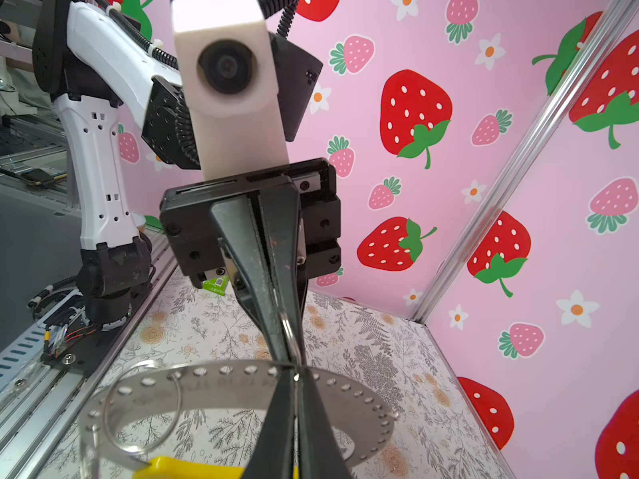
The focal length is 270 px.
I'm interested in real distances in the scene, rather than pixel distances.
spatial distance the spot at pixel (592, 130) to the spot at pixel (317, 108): 22.6 inches
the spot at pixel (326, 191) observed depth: 6.7 inches
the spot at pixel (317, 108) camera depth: 24.8 inches
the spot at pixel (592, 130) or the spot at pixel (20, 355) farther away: the spot at pixel (592, 130)
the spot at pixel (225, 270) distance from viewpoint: 6.9 inches
